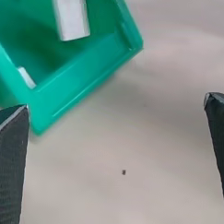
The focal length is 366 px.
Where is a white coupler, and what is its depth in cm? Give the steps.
Location: (68, 10)
Endpoints: (53, 9), (86, 3)
Span in the image = √((86 − 53)² + (9 − 3)²) = 34 px
Actual span ≈ 2.1 cm
Distance = focal length × actual span / span in the image = 366 × 2.1 / 34 = 22.6 cm
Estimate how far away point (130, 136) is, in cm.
26.0
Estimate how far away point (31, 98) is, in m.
0.240
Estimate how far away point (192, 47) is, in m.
0.326
